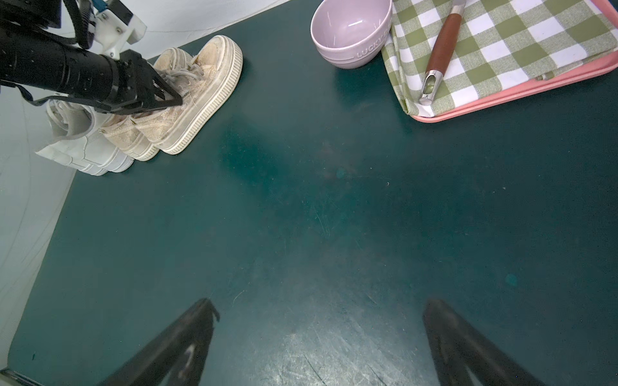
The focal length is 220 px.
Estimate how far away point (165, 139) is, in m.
0.424
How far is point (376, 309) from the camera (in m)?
0.247
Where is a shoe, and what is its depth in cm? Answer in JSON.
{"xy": [204, 83], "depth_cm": 41.9}
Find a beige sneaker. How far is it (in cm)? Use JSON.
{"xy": [119, 130], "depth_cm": 43.2}
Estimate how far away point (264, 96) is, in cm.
41.3
